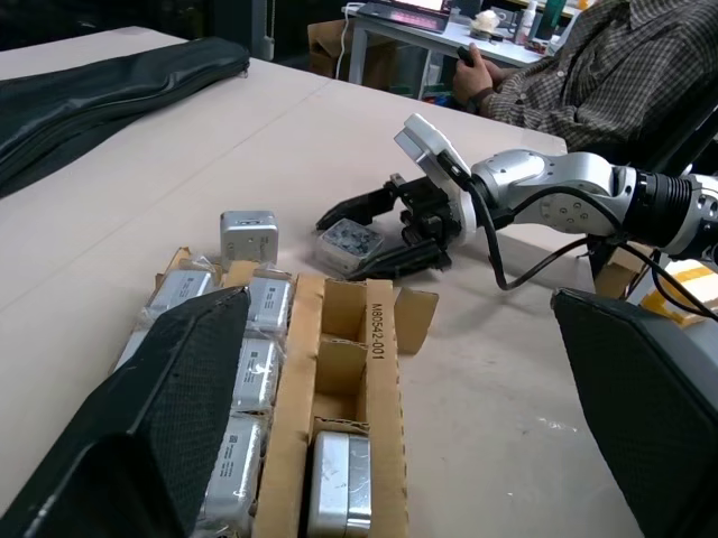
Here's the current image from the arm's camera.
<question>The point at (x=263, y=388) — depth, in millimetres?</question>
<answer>200 millimetres.</answer>
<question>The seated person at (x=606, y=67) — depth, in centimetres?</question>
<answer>85.6 centimetres.</answer>
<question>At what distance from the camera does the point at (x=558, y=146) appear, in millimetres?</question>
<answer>707 millimetres.</answer>
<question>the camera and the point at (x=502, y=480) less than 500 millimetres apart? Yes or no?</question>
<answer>Yes.</answer>
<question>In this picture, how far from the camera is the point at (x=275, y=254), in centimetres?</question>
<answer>33.1 centimetres.</answer>
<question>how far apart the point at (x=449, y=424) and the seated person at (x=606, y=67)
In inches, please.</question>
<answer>34.9 inches.</answer>
